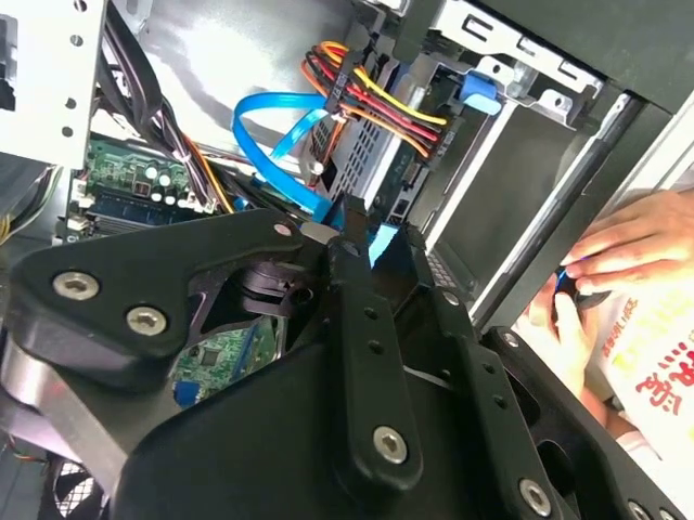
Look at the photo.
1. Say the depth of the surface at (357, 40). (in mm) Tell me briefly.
273mm.
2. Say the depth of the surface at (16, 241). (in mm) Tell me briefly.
308mm.
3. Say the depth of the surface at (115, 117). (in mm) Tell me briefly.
278mm.
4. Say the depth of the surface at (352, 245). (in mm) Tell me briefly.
124mm.
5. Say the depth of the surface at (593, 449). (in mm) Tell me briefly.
87mm.
